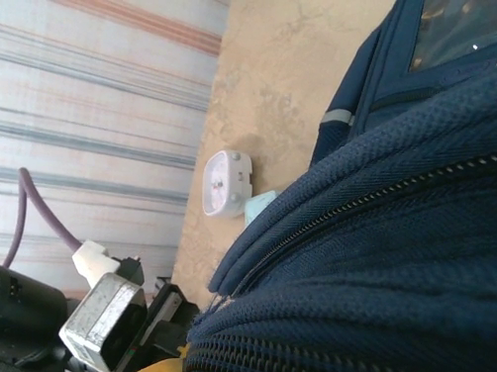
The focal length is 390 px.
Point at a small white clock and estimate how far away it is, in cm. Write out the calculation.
Pixel: (228, 182)
Edge pixels: (227, 150), (227, 217)
Span in pixels = 217 - 150 = 67 px
Physical span: about 9.2 cm
Distance = focal length * physical span / span in pixels = 390 * 9.2 / 67 = 53.6 cm
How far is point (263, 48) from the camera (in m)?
0.560
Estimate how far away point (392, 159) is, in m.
0.069
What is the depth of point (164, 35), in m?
0.683
